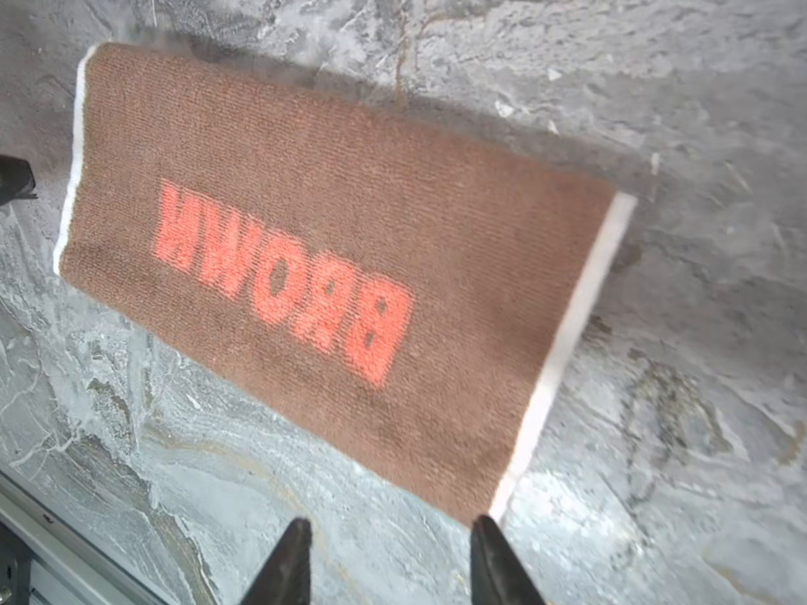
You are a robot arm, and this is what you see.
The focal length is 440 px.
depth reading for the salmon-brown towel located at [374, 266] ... 16.9 cm
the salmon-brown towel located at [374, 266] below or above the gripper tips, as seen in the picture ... above
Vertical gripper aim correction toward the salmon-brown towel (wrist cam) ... up
